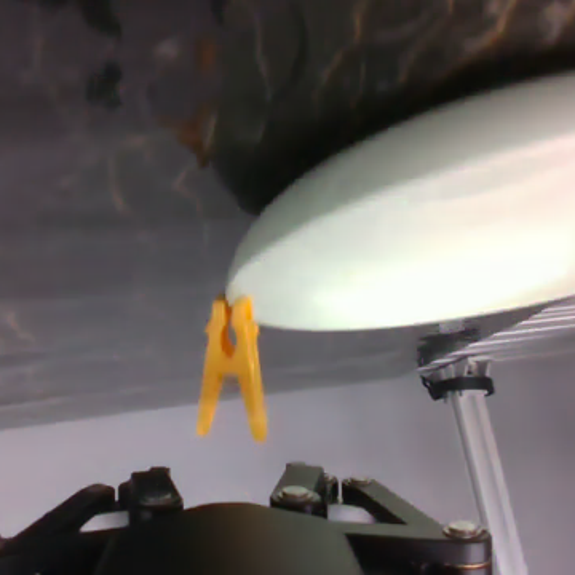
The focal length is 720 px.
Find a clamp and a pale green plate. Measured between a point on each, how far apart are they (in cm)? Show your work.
Clamp: pixel (233, 368), depth ~ 26.7 cm
Pale green plate: pixel (491, 190), depth ~ 26.0 cm
Offset in the image plane ~ 11.3 cm
Depth offset = 26.7 - 26.0 = 0.7 cm
Straight-line distance = sqrt(offset in the image plane**2 + depth offset**2) = sqrt(11.3**2 + 0.7**2) = 11.3 cm
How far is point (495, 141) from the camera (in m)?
0.159
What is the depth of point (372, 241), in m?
0.275
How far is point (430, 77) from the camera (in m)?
0.182
